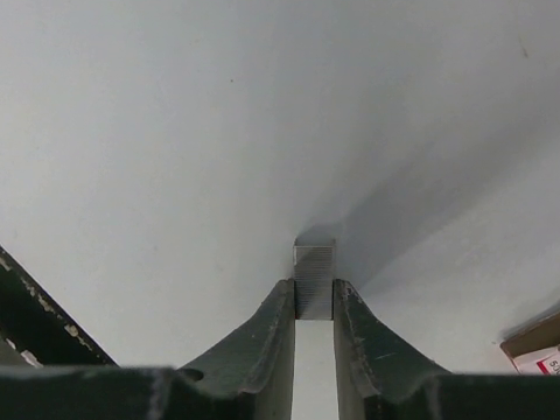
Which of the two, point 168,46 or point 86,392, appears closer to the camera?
point 86,392

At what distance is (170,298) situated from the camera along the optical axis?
6.29 inches

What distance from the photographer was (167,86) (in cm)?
14.0

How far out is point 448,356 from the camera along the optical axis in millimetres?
149

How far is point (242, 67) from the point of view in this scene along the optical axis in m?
0.14

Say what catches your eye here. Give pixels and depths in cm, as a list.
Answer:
- staples (314,271): 14.6 cm

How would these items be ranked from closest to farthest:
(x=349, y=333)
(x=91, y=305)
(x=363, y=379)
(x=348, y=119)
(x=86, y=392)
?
(x=86, y=392) < (x=363, y=379) < (x=349, y=333) < (x=348, y=119) < (x=91, y=305)

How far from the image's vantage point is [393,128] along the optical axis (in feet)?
0.44

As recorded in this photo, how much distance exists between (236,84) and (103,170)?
2.03 inches

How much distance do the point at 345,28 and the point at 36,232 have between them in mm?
121

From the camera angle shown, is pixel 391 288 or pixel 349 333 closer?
pixel 349 333

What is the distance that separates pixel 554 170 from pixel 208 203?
10.6cm

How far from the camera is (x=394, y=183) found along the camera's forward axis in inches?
5.39

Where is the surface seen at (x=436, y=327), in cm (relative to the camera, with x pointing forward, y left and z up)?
(14.7, -5.3, -3.9)

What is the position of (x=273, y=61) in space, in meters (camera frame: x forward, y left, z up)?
(0.133, 0.002, 0.042)

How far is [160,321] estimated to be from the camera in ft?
0.53

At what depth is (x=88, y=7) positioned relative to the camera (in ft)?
0.45

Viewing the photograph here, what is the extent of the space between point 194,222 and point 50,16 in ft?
0.24
